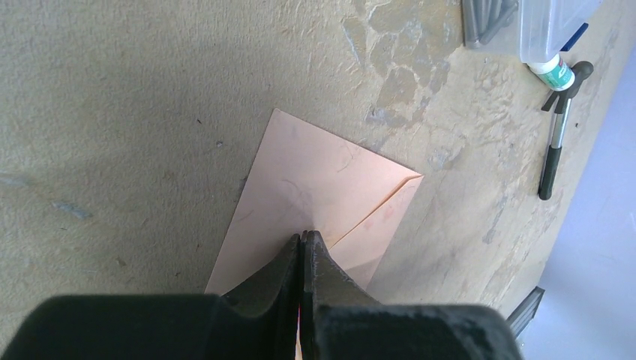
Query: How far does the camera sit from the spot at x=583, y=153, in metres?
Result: 0.509 metres
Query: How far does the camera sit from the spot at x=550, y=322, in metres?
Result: 0.684 metres
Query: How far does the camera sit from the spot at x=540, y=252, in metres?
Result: 0.551 metres
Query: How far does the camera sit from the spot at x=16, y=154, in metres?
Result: 0.078 metres
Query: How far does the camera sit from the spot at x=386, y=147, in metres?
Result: 0.172 metres
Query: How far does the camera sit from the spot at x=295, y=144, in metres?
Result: 0.133 metres
